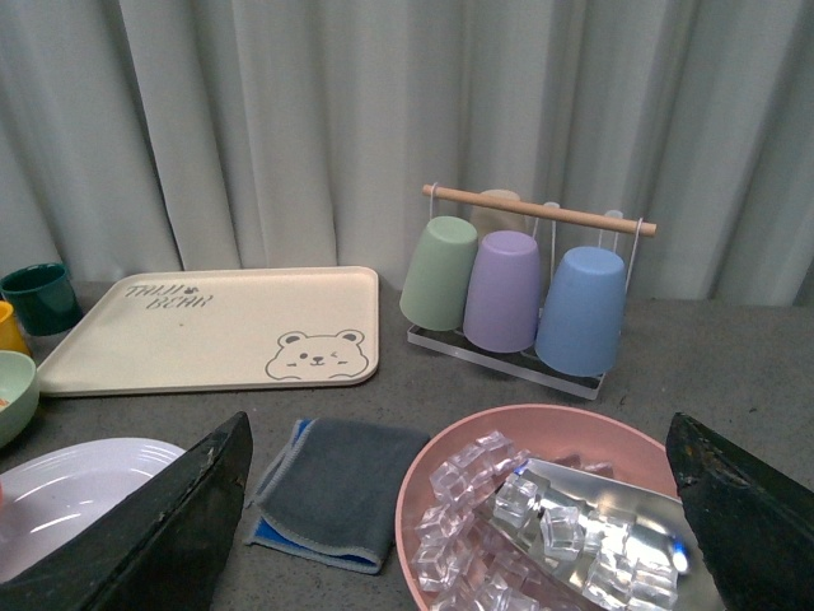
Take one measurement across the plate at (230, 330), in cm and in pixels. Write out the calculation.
Actual span ≈ 38.4 cm
Opposite edges: (66, 336), (376, 324)
Span in pixels = √((376 − 66)² + (336 − 324)²) = 310 px
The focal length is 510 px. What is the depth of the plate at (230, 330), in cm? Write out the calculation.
Distance from the camera = focal length × actual span ÷ span in pixels = 510 × 38.4 ÷ 310 = 63.2 cm
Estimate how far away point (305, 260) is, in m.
0.765
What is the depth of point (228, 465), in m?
0.087
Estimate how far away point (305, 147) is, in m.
0.654
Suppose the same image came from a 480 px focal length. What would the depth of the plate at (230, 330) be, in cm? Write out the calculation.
Distance from the camera = focal length × actual span ÷ span in pixels = 480 × 38.4 ÷ 310 = 59.5 cm
